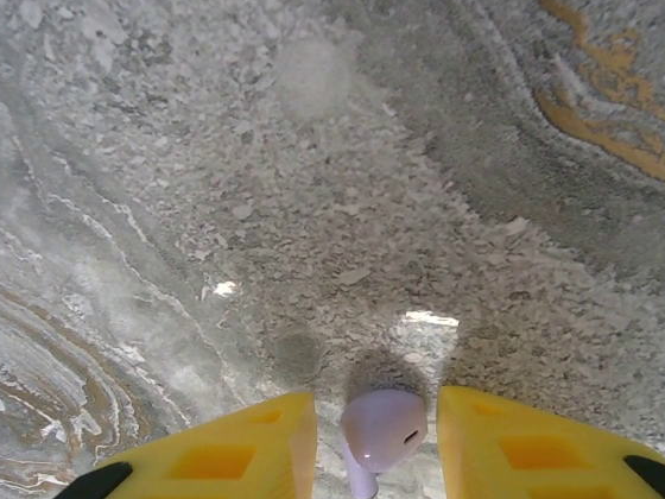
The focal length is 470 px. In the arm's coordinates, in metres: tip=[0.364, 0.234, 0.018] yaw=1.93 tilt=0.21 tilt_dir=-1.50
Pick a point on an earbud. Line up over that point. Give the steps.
Earbud: pixel (385, 424)
Spot straight below the gripper: (377, 409)
Error right in the image: about 0.002 m
Error up in the image: about 0.000 m
Image right, in the arm's axes = (cos(yaw), sin(yaw)) = (cos(1.93), sin(1.93)) = (-0.352, 0.936)
Image up, in the arm's axes = (-sin(yaw), cos(yaw)) = (-0.936, -0.352)
Move = error right * image right + error up * image up = 0.002 * (-0.352, 0.936) + 0.000 * (-0.936, -0.352) = (-0.001, 0.002) m
Target = tip + move = (0.364, 0.234) + (-0.001, 0.002) = (0.363, 0.236) m
Length of the move = sqrt((-0.001)^2 + 0.002^2) = 0.002 m
Lined up before moving (within 0.02 m)? 0.002 < 0.02, so yes
